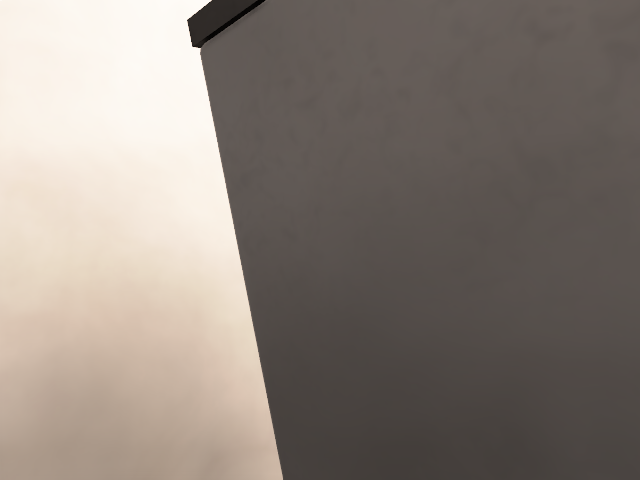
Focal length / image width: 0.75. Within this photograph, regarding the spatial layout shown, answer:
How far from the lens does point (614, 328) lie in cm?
39.9

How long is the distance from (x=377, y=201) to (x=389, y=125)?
83 millimetres

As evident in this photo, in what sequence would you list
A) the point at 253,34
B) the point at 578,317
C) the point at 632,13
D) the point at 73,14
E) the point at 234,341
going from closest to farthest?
the point at 632,13
the point at 578,317
the point at 253,34
the point at 73,14
the point at 234,341

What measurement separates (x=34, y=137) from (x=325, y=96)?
2.686ft

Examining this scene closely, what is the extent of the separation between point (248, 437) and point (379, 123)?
1.14 metres

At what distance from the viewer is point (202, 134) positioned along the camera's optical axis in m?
1.40

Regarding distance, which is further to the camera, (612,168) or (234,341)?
(234,341)

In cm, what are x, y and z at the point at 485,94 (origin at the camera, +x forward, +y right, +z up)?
(44.1, 15.0, 13.2)

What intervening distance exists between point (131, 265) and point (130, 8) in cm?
67.9

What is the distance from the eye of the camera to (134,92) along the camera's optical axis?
4.141ft

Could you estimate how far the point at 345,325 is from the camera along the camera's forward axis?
0.60 metres

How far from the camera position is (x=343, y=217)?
0.57 metres

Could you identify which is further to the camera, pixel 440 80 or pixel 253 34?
pixel 253 34

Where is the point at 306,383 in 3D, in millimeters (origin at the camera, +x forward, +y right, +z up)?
(659, -18, -194)

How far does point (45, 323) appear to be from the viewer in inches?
41.21

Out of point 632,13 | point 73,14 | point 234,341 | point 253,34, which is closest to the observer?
point 632,13

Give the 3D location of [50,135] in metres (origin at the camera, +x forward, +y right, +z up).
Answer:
(1.100, -0.609, 0.236)

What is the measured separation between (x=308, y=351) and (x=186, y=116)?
94.6 centimetres

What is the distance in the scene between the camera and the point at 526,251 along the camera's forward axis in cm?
43.8

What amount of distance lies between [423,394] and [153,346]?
869 millimetres

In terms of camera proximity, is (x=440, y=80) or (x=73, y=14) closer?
(x=440, y=80)

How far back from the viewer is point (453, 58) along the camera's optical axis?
1.498 feet

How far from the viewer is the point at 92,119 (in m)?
1.17
